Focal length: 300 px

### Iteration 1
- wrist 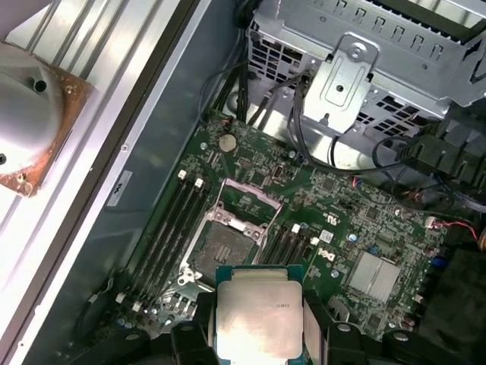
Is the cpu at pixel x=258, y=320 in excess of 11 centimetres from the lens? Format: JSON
{"result": true}
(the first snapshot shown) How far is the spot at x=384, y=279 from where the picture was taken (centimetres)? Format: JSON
{"result_cm": 32.1}
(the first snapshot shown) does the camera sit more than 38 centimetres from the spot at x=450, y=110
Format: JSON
{"result": false}

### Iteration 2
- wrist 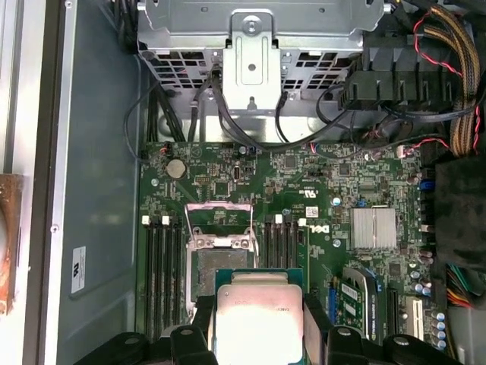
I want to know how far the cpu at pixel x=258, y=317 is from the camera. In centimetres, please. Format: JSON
{"result_cm": 14.7}

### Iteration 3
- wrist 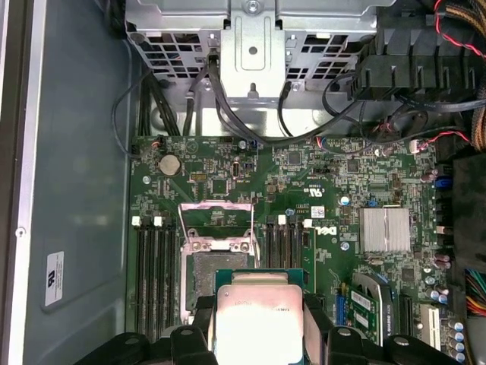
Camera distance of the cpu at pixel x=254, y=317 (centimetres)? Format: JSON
{"result_cm": 14.0}
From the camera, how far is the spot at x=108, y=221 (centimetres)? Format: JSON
{"result_cm": 25.6}
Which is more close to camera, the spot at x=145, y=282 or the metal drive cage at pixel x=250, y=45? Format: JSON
{"result": "metal drive cage at pixel x=250, y=45"}

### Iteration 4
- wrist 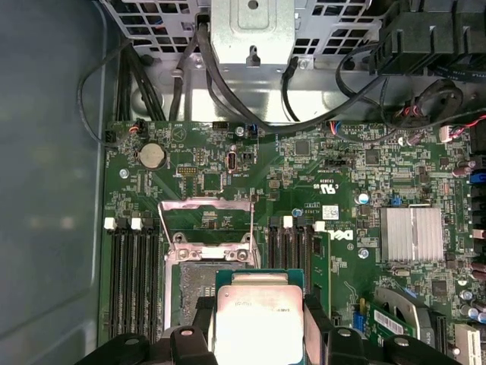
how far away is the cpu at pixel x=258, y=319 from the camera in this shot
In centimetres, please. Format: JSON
{"result_cm": 14.7}
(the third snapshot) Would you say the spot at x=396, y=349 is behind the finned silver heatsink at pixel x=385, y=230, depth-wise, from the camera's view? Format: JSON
{"result": false}
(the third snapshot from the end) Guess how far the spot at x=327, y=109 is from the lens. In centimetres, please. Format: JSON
{"result_cm": 34.4}

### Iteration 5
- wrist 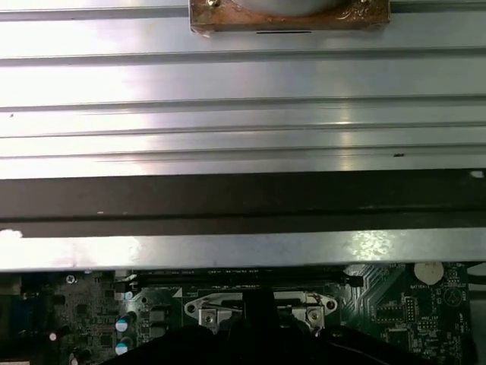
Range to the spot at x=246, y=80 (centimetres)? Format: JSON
{"result_cm": 23.9}
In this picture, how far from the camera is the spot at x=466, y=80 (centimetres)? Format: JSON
{"result_cm": 24.1}
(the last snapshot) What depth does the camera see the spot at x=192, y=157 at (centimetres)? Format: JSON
{"result_cm": 24.3}
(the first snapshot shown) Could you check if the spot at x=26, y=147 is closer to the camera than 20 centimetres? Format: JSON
{"result": false}

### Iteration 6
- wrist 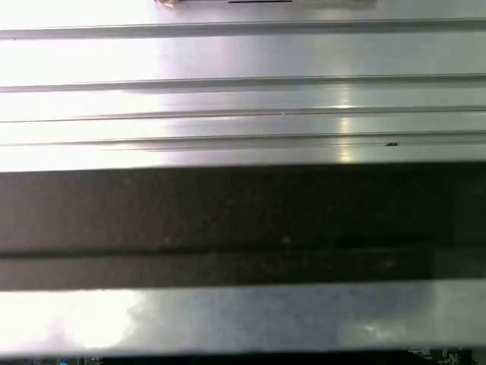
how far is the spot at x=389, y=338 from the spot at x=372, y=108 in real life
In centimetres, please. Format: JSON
{"result_cm": 14.8}
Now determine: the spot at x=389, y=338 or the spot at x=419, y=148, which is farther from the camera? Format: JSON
{"result": "spot at x=419, y=148"}
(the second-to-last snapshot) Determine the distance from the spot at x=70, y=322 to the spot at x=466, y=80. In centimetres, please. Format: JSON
{"result_cm": 34.9}
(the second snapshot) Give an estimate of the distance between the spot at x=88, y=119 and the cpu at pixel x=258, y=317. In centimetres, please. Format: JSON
{"result_cm": 16.9}
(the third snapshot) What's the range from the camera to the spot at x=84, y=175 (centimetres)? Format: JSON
{"result_cm": 21.7}
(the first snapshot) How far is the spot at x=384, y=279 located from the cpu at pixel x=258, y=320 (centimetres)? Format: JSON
{"result_cm": 22.7}
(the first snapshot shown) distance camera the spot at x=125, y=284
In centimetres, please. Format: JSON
{"result_cm": 33.1}
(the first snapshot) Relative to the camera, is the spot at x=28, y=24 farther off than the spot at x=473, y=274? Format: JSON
{"result": true}
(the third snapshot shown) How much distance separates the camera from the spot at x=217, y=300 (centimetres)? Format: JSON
{"result_cm": 14.6}
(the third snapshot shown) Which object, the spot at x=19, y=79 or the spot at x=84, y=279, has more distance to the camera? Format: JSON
{"result": "spot at x=84, y=279"}
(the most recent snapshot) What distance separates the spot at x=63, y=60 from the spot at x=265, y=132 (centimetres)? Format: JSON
{"result_cm": 14.8}
